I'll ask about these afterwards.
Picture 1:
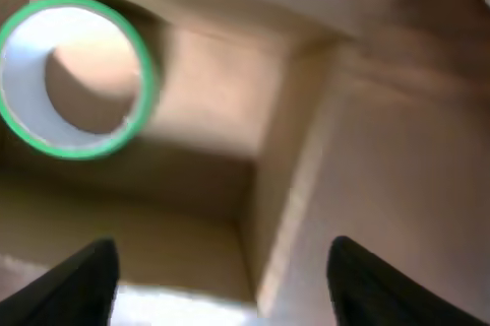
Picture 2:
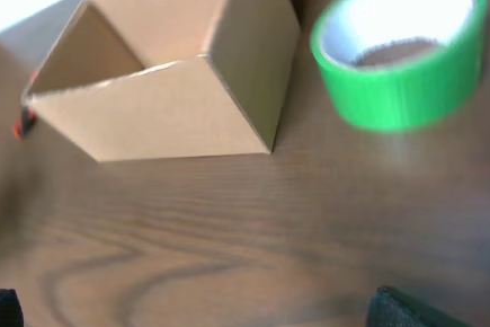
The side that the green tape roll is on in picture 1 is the left.
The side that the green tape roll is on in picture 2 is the right.
